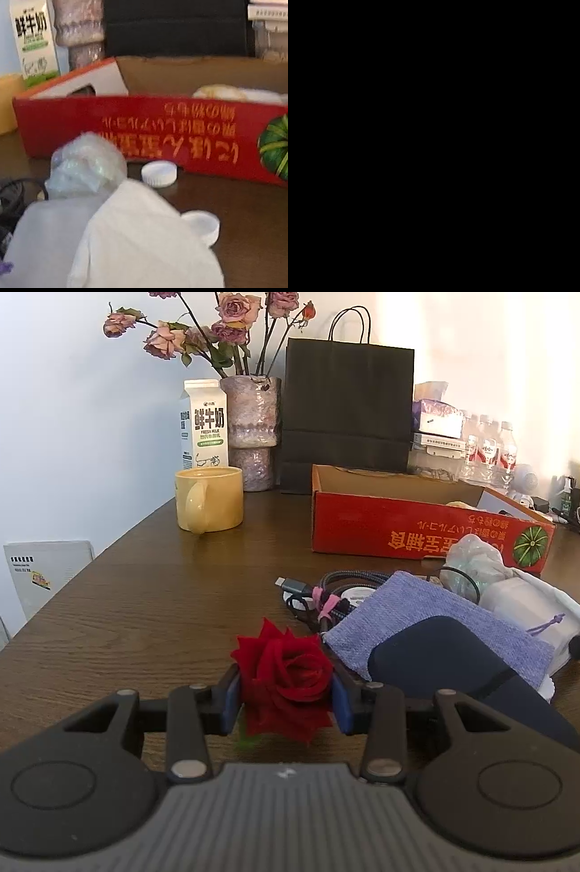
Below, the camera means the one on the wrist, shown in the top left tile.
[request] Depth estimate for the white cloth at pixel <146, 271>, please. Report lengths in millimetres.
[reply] I'd estimate 132 mm.
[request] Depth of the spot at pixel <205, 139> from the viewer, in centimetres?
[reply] 29.3 cm.
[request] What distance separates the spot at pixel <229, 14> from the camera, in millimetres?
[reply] Roughly 541 mm from the viewpoint.
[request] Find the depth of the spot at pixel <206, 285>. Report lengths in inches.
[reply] About 5.5 in.
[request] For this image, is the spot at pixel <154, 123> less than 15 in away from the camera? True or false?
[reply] true
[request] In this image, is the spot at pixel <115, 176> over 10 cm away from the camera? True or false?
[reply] true
